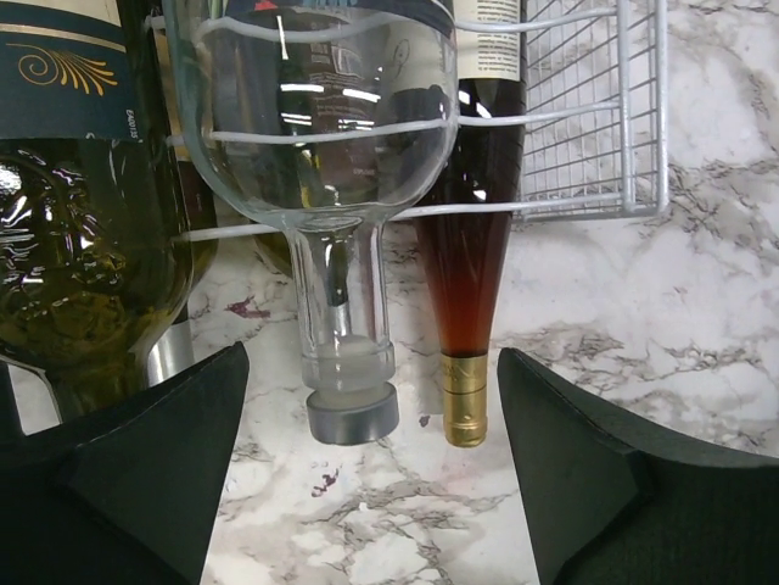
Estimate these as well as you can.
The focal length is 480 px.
<question>Suppose the amber bottle @ x=463, y=280 and the dark green bottle @ x=73, y=244 were aligned directly in front of the lens, one behind the other. Which would be hidden, the amber bottle @ x=463, y=280 or the dark green bottle @ x=73, y=244?</question>
<answer>the amber bottle</answer>
<question>Working rightmost-first in the camera view, which should be grasped before the other, the dark green bottle @ x=73, y=244 or the amber bottle @ x=463, y=280?</question>
<answer>the amber bottle</answer>
<question>To switch this shot from landscape to portrait, suppose you rotate it a quarter turn to the right, clockwise. Would the dark green bottle @ x=73, y=244 then sit above or below the amber bottle @ x=463, y=280?</question>
<answer>above</answer>
<question>If the camera focused exactly on the dark green bottle @ x=73, y=244, would the amber bottle @ x=463, y=280 be blurred because it lies behind the focus or in front of the focus?</question>
<answer>behind the focus</answer>
